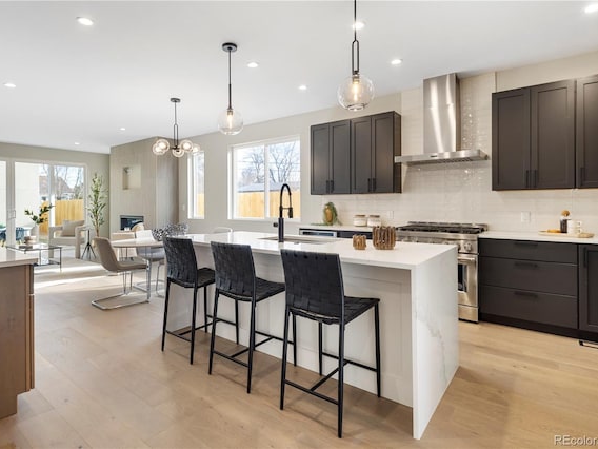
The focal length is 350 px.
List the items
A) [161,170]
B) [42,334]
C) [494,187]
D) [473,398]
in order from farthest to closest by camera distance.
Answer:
[161,170] > [494,187] > [42,334] > [473,398]

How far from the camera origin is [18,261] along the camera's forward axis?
1.98 meters

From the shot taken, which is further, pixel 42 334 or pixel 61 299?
pixel 61 299

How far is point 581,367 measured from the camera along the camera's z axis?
2.79 metres

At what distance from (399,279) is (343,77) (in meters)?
2.94

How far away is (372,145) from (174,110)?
10.5 ft

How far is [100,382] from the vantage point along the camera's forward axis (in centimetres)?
243

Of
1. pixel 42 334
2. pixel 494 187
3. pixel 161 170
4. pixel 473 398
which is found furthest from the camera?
pixel 161 170

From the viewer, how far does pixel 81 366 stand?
267cm

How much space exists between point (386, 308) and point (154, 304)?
3.22 m

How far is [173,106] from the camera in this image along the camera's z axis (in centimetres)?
542

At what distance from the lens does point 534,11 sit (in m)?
2.88

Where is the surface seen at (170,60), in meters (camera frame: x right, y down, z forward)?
(-1.37, -1.73, 3.67)

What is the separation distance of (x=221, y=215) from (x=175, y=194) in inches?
67.0

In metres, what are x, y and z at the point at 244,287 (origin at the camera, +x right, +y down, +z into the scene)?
(-0.38, 0.44, 2.46)

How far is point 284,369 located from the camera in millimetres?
2100

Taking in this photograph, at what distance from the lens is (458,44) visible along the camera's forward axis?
3443 mm

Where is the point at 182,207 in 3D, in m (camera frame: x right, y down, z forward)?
(-2.70, -0.40, 8.05)

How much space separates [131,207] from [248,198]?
140 inches

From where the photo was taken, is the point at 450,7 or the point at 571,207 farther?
the point at 571,207

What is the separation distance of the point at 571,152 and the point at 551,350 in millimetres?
1903

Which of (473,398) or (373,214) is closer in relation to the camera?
(473,398)

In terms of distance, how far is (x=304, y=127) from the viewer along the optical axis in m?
5.78
